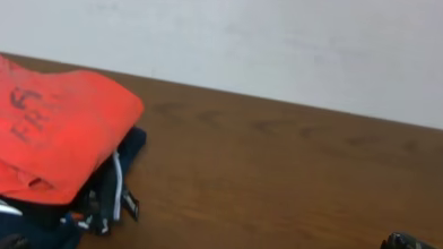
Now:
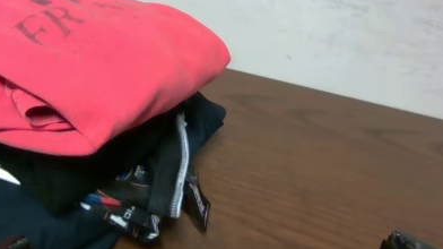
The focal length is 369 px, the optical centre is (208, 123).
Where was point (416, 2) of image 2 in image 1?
[284, 29]
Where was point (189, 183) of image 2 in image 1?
[123, 196]
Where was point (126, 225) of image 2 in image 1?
[88, 227]
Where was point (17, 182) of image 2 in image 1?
[20, 213]
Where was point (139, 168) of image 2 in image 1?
[91, 191]
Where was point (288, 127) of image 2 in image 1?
[196, 130]
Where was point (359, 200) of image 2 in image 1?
[240, 183]
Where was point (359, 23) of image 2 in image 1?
[246, 43]
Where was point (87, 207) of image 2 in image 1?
[64, 221]
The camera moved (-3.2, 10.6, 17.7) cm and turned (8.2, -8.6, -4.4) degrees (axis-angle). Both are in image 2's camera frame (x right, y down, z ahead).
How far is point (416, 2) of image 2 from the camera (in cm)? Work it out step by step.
Same point in image 1: (284, 29)
Lens distortion: small
With the camera's turn undone = (284, 29) rotated by (-8.2, 8.6, 4.4) degrees = (347, 89)
Disparity in y = 89 − 2 = 87 px
Pixels from centre = 89 − 123 = -34 px
Depth = (focal length × move down − pixels from centre × move ahead) / disparity = (369 × 10.6 − (-34) × 17.7) / 87 = (3911.4 − (-601.8)) / 87 = 4513.2 / 87 = 51.9 cm
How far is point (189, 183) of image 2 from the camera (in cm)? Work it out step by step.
Same point in image 1: (123, 196)
Lens distortion: small
With the camera's turn undone = (123, 196) rotated by (-8.2, 8.6, 4.4) degrees = (170, 246)
Disparity in y = 246 − 183 = 63 px
Pixels from centre = 246 − 123 = 123 px
Depth = (focal length × move down − pixels from centre × move ahead) / disparity = (369 × 10.6 − 123 × 17.7) / 63 = (3911.4 − 2177.1) / 63 = 1734.3 / 63 = 27.5 cm
